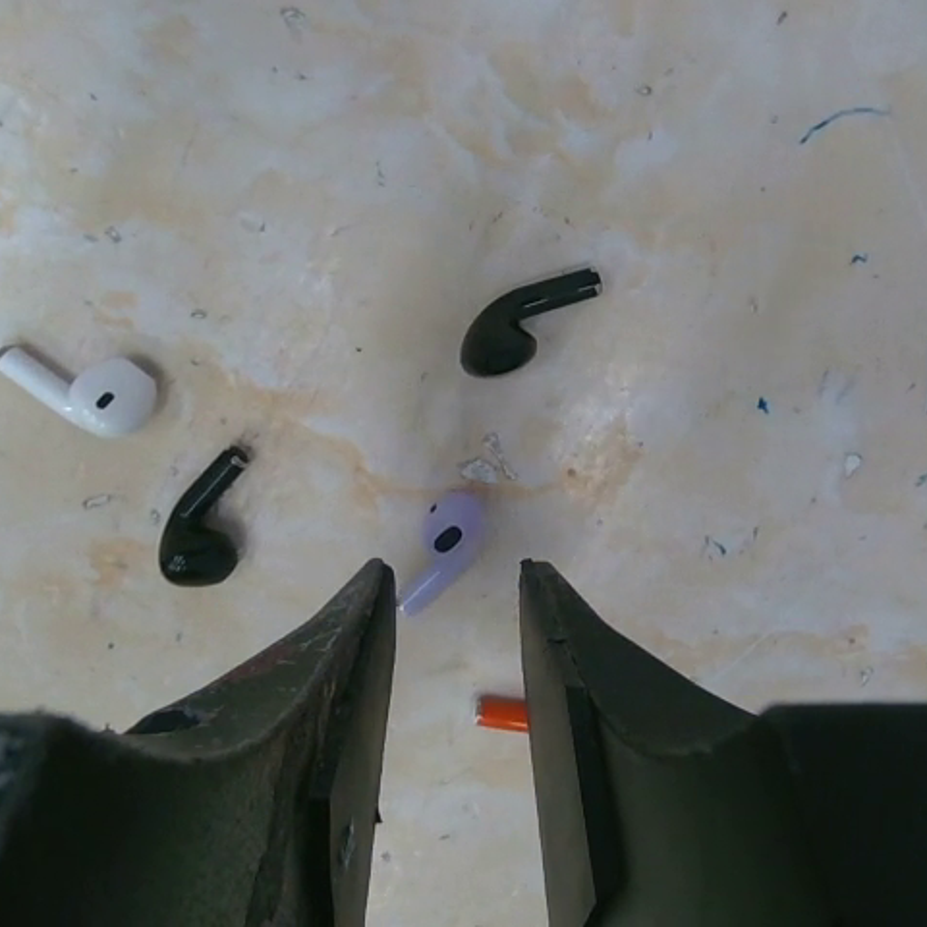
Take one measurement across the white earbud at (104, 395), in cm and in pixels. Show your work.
Actual size ≈ 2.8 cm
Edges: (22, 387), (155, 401)
Size in pixels = √((155 − 22)² + (401 − 387)²) = 134 px
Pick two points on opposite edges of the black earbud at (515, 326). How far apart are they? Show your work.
Actual size ≈ 2.9 cm
Edges: (468, 373), (572, 272)
Size in pixels = √((572 − 468)² + (373 − 272)²) = 145 px
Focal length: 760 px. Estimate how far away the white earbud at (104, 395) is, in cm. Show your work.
Distance from the camera = focal length × actual size ÷ size in pixels = 760 × 2.8 ÷ 134 = 15.9 cm
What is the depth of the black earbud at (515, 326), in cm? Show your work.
Distance from the camera = focal length × actual size ÷ size in pixels = 760 × 2.9 ÷ 145 = 15.2 cm
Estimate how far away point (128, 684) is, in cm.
18.2
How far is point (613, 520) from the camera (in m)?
0.173
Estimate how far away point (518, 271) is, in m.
0.156
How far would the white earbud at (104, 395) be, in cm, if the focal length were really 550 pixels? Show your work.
Distance from the camera = focal length × actual size ÷ size in pixels = 550 × 2.8 ÷ 134 = 11.5 cm
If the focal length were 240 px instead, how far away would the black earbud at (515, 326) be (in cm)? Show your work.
Distance from the camera = focal length × actual size ÷ size in pixels = 240 × 2.9 ÷ 145 = 4.8 cm
